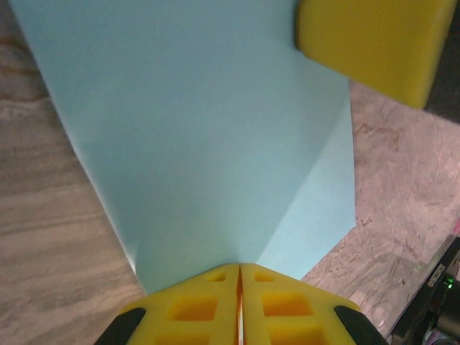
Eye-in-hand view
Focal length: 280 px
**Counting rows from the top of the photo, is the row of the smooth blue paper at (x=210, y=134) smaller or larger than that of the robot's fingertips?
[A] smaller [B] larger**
A

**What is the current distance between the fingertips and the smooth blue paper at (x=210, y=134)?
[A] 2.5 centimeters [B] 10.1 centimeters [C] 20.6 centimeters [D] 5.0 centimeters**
D

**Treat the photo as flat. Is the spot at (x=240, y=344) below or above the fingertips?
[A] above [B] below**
B

